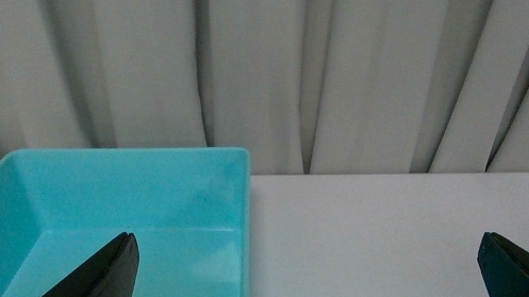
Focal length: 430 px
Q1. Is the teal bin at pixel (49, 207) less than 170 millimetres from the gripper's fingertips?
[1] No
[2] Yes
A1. 1

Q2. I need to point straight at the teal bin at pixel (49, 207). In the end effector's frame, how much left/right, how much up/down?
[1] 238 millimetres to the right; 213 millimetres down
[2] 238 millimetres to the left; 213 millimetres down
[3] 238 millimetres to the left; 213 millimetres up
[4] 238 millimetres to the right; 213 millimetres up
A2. 2

